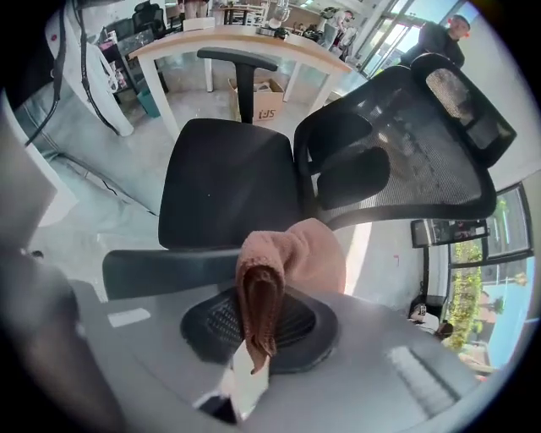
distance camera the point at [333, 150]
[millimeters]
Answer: 374 mm
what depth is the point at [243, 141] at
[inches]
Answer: 16.8 in
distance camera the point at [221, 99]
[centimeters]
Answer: 109.7 cm
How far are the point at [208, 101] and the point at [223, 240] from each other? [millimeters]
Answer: 1574 mm
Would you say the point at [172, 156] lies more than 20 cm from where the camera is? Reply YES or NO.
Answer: YES
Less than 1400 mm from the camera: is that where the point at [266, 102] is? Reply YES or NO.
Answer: YES
